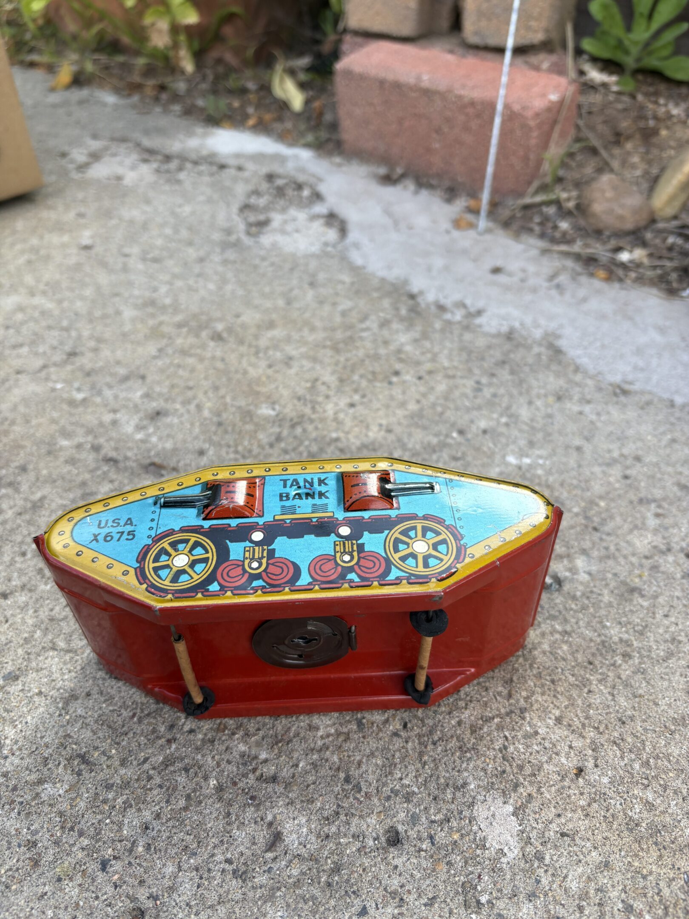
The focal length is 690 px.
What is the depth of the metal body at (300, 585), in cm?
22.1
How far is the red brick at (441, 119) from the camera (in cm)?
61.4
